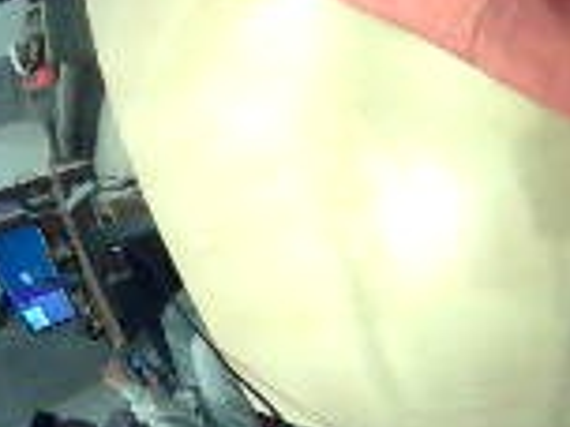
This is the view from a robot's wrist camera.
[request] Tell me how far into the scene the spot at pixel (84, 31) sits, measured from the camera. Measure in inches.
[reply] Roughly 80.8 inches from the viewpoint.
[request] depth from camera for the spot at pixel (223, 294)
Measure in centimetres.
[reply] It's about 26.2 centimetres away.
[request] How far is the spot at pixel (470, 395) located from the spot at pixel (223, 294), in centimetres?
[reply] Best guess: 21.8 centimetres.
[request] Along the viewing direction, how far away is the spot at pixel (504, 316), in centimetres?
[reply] Estimated at 9.9 centimetres.
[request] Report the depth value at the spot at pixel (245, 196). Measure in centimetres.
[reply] Looks like 19.2 centimetres.
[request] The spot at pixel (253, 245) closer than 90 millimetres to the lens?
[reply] no
